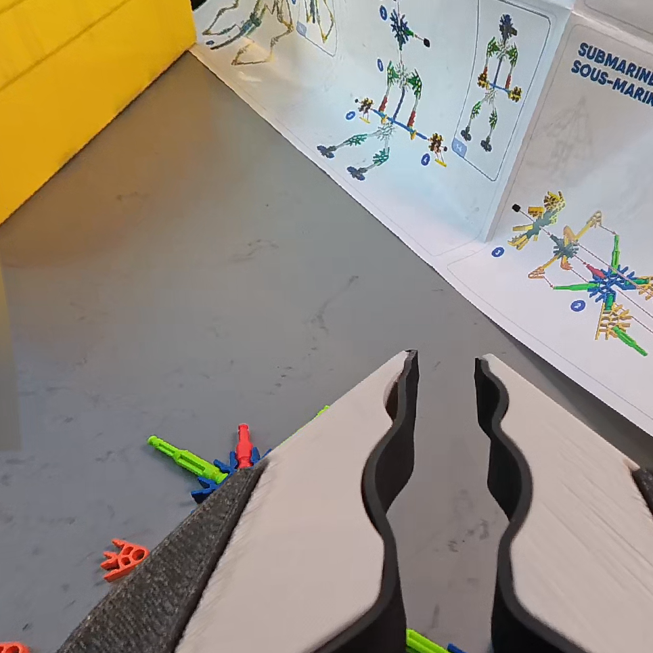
Q: In this image, which is closer: pixel x=417, y=69 or pixel x=178, y=388? Answer in a sentence.
A: The nearer one is pixel x=178, y=388.
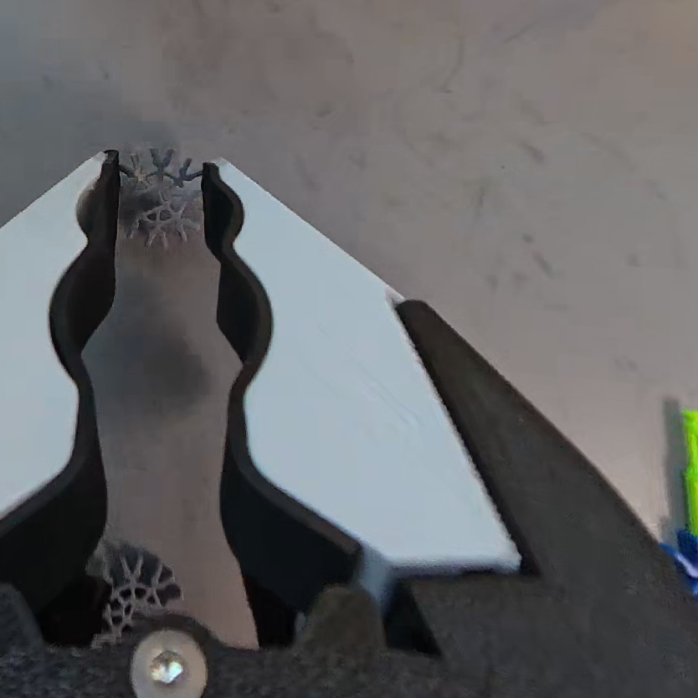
Q: In this image, which is closer: pixel x=523, y=47 or pixel x=468, y=539? Answer in a sentence.
A: The nearer one is pixel x=468, y=539.
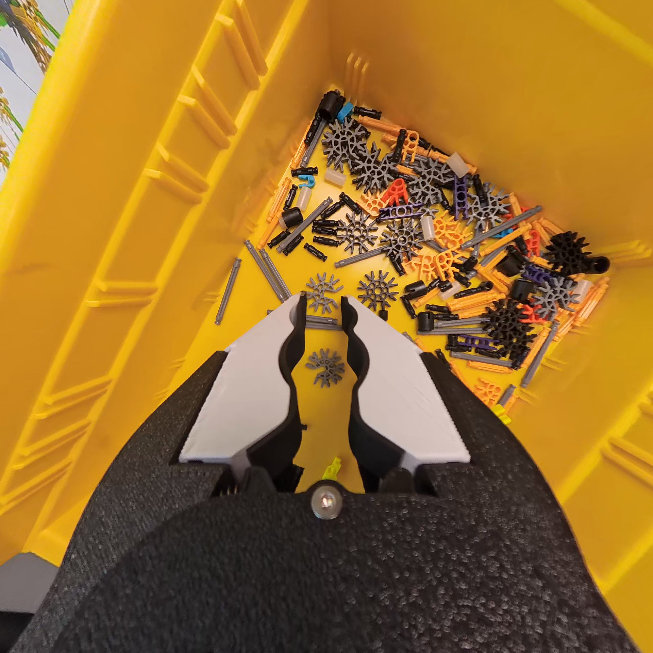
Q: In this image, which is closer: pixel x=520, y=306 or pixel x=367, y=381? Answer in a sentence.
A: The nearer one is pixel x=367, y=381.
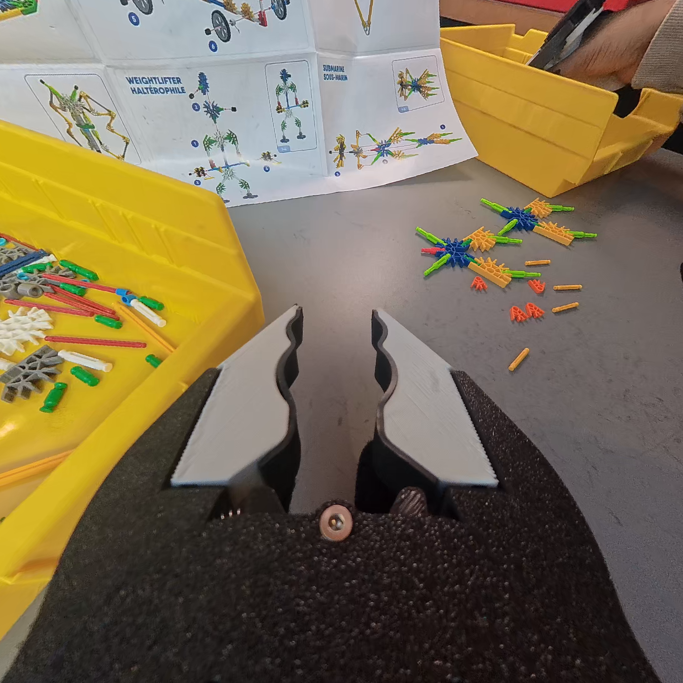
Q: In this image, which is closer: pixel x=213, y=426 or pixel x=439, y=172? Answer in a sentence.
A: The nearer one is pixel x=213, y=426.
